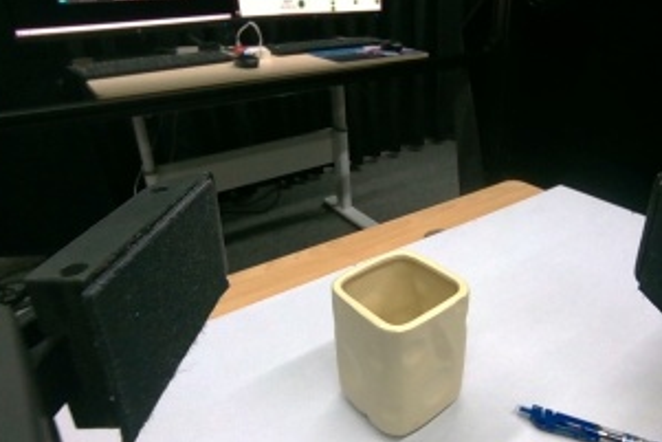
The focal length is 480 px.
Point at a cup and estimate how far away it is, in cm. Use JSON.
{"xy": [399, 295], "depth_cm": 39.9}
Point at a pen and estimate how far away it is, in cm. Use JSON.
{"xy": [548, 418], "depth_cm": 36.1}
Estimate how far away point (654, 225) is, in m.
0.104
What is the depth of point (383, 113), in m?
2.681
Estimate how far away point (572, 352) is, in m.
0.437
